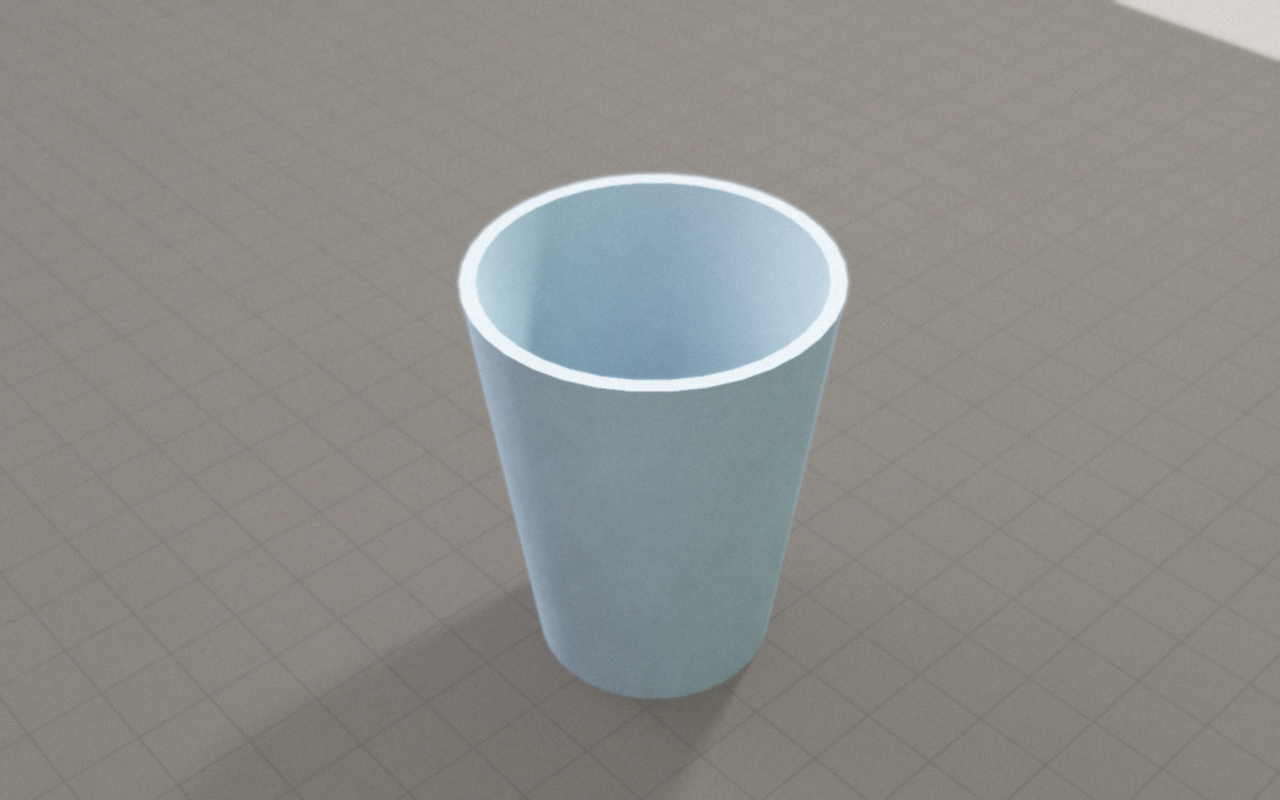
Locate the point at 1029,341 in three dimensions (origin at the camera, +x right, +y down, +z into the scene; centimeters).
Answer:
(10.8, -1.6, 43.4)

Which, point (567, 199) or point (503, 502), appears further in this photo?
point (503, 502)

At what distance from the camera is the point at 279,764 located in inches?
12.66

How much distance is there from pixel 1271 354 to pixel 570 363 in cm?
20.8

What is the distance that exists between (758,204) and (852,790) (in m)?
0.12

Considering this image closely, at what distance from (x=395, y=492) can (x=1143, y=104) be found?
30.9cm

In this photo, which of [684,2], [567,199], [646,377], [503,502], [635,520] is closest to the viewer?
[635,520]

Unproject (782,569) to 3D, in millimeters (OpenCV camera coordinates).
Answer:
(33, 40, 365)

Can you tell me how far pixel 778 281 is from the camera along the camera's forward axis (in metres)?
0.32

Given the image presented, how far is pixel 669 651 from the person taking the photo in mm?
322

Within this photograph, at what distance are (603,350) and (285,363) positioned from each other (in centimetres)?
12.5

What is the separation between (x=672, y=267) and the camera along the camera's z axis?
334 millimetres

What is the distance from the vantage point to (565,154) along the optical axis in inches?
20.42

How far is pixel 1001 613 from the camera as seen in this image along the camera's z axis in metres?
0.35

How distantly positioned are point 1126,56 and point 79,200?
36.9 centimetres

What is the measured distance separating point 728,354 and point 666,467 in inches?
2.47

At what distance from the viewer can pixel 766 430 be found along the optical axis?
28.5 cm

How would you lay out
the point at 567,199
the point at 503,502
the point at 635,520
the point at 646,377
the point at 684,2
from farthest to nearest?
1. the point at 684,2
2. the point at 503,502
3. the point at 646,377
4. the point at 567,199
5. the point at 635,520

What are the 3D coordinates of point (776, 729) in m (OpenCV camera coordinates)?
(0.029, 0.069, 0.327)

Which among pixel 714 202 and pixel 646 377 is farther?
pixel 646 377

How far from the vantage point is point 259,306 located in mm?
451

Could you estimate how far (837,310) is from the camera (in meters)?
0.29

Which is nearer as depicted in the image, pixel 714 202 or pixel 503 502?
pixel 714 202
